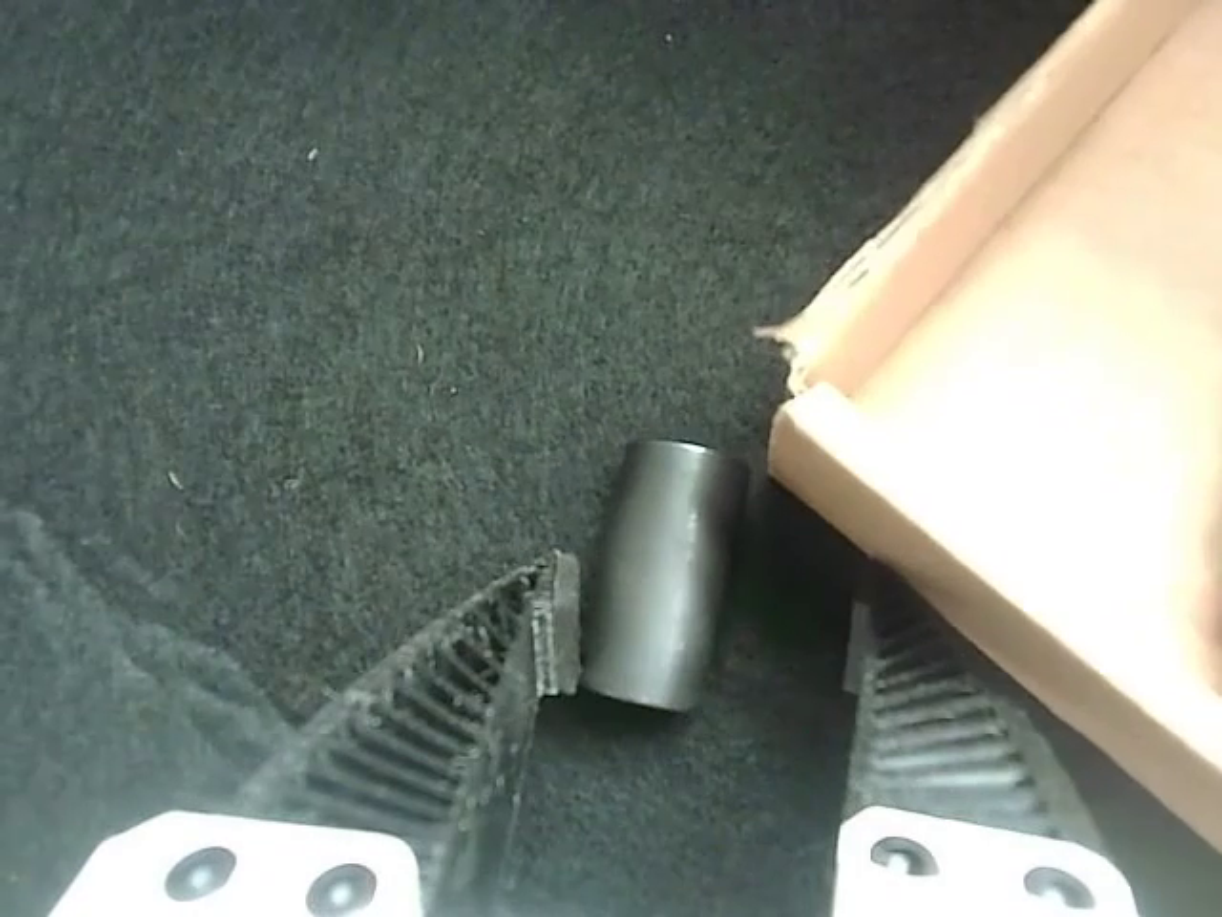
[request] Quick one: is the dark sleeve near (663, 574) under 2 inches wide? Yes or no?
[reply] Yes
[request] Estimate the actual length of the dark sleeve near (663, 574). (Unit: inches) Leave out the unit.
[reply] 1.5
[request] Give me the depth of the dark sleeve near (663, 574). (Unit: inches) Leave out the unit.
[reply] 4.8
